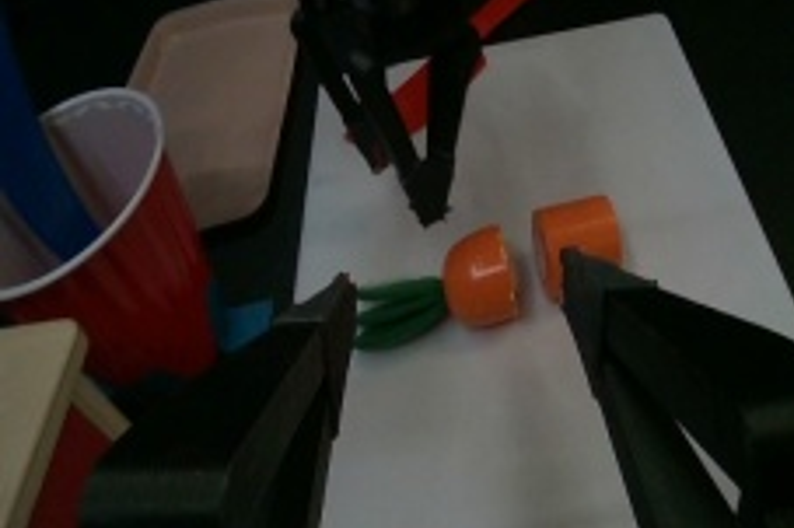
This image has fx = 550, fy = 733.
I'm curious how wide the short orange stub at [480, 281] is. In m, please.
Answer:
About 0.034 m
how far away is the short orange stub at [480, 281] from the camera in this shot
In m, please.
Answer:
About 0.274 m
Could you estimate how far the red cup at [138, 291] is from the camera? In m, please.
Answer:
About 0.241 m
